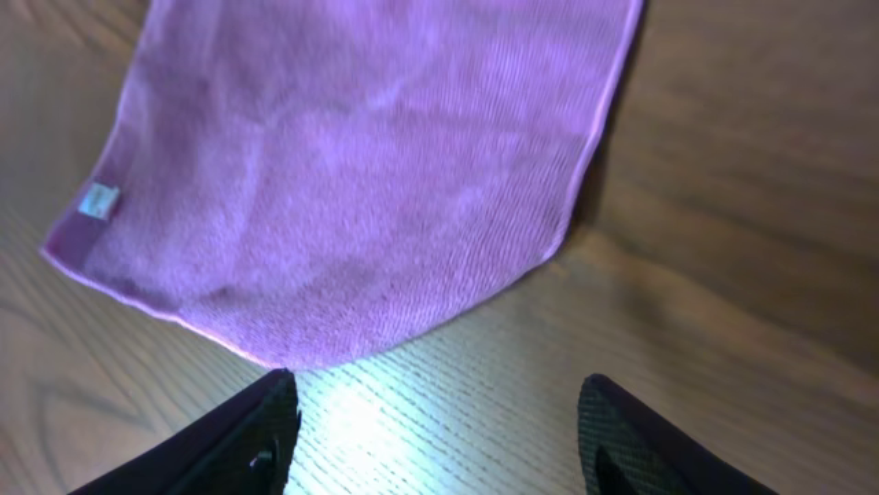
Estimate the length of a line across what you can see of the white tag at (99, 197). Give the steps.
Actual span ~ 2.2 cm
Edges: (91, 216), (106, 185)
Apparent span = sqrt((106 - 91)**2 + (216 - 185)**2) = 34 px
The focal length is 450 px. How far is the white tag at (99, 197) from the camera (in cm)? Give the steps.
Depth = focal length * actual span / apparent span = 450 * 2.2 / 34 = 29.1 cm
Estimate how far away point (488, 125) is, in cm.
20.6
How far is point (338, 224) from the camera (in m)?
0.225
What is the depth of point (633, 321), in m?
0.175
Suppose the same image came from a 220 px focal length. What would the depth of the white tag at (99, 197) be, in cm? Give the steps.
Depth = focal length * actual span / apparent span = 220 * 2.2 / 34 = 14.2 cm
